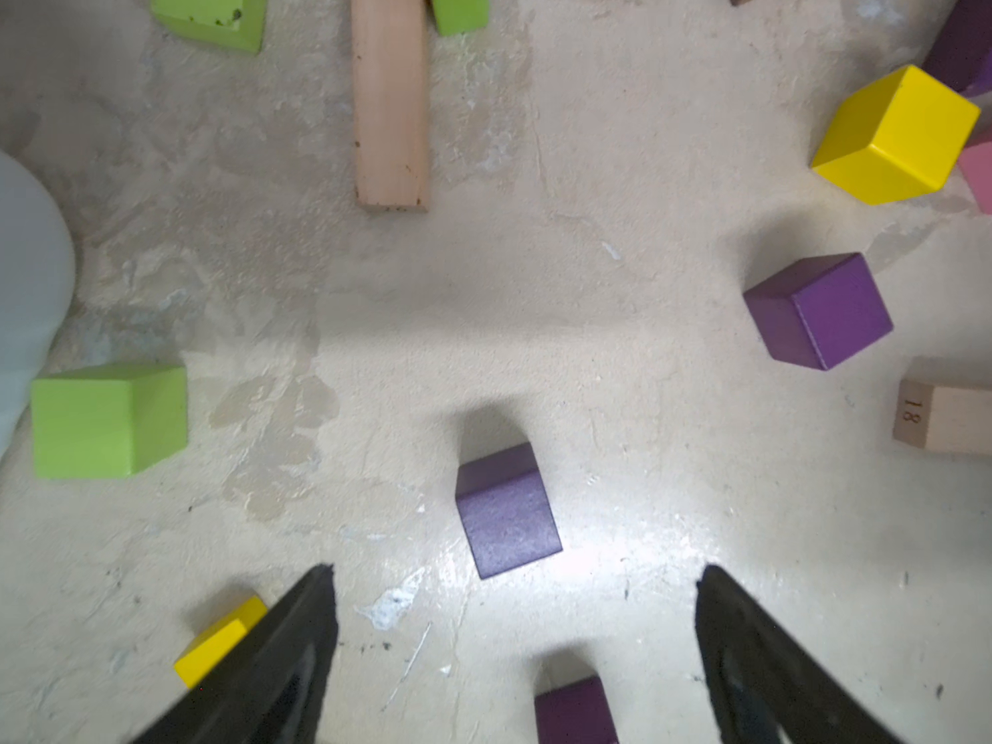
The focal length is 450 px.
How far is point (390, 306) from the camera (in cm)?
17.4
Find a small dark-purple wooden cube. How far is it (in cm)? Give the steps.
Pixel: (508, 510)
Endpoints: (462, 524), (547, 496)
Apparent size = sqrt((547 - 462)**2 + (524 - 496)**2) = 89 px
Real size ~ 3.0 cm
Distance from the camera = focal length * real size / apparent size = 450 * 3.0 / 89 = 15.2 cm
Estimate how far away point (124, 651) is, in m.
0.177
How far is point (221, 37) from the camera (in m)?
0.156
